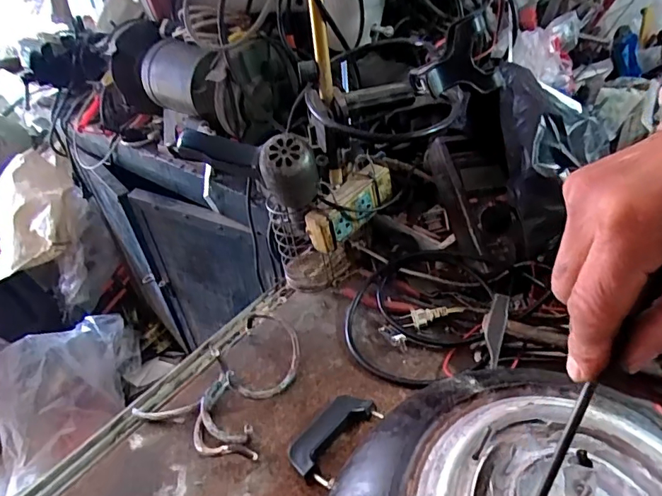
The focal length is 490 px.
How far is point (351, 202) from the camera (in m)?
0.615
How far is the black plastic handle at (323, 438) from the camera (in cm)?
51.3
